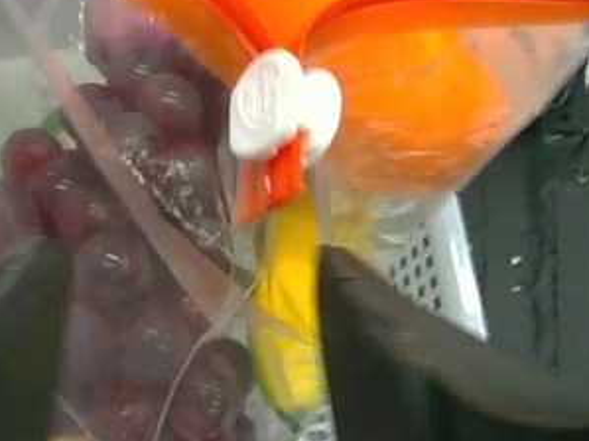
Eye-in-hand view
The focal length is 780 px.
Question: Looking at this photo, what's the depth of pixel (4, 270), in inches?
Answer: Approx. 4.7 inches.

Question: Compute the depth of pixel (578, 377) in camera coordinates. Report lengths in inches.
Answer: Approx. 18.0 inches.

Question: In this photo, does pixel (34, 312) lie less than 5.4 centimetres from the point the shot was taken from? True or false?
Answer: False.

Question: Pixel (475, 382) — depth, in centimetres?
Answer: Approx. 8.4 centimetres.

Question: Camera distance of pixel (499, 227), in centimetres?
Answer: Approx. 49.6 centimetres.

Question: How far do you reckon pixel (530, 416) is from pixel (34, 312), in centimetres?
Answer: Approx. 7.5 centimetres.

